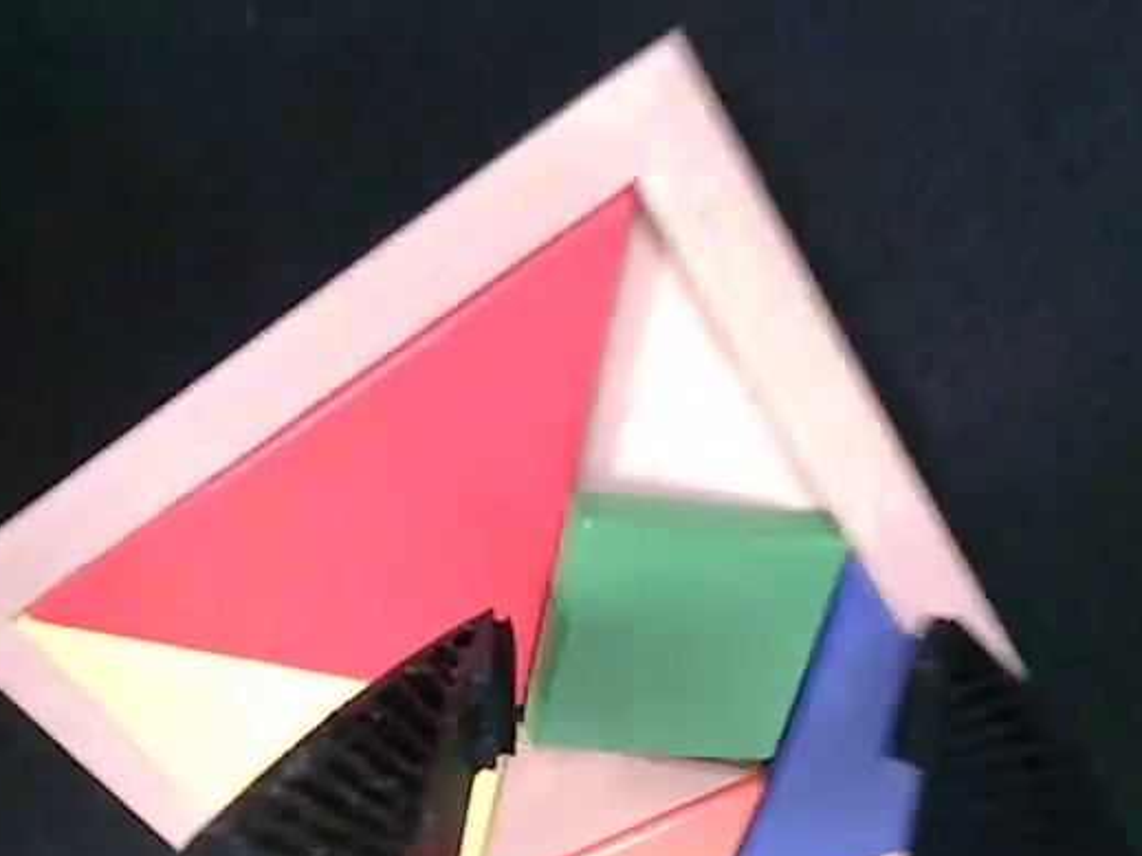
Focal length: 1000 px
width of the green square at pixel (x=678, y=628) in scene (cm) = 3.8
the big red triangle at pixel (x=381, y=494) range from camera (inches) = 5.2
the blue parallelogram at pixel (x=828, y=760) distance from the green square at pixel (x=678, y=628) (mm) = 35
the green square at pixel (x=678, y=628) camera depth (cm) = 13.7
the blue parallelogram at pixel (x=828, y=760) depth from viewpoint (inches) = 5.9
